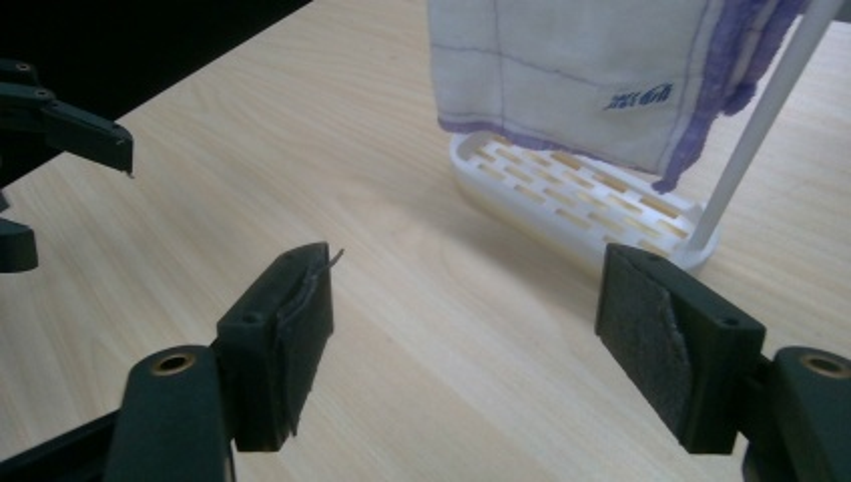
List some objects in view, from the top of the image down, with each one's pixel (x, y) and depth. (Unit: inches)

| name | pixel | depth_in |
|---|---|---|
| white towel | [637, 85] | 6.4 |
| white plastic rack | [577, 205] | 10.1 |

